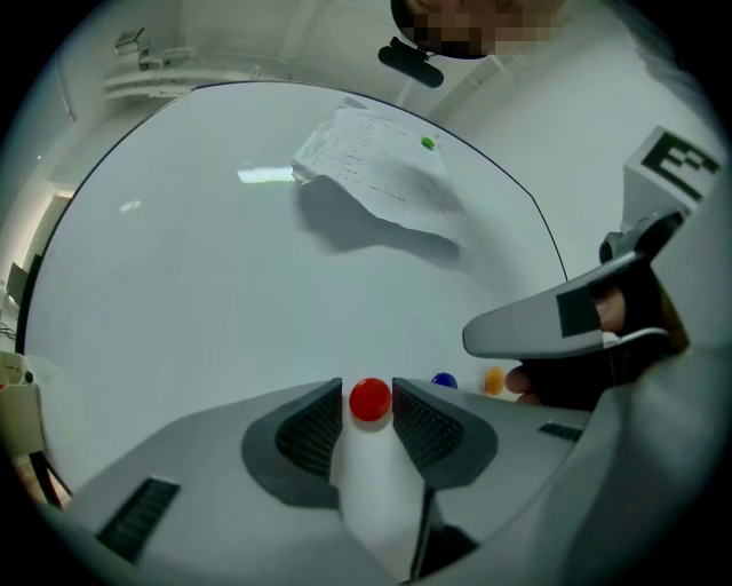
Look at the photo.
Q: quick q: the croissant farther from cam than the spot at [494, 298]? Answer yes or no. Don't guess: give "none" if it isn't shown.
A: none
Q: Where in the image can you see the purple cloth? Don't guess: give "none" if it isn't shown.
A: none
Q: Who's farther from the camera here, the red magnet or the spot at [439, 244]? Don't guess: give "none" if it isn't shown.
A: spot at [439, 244]
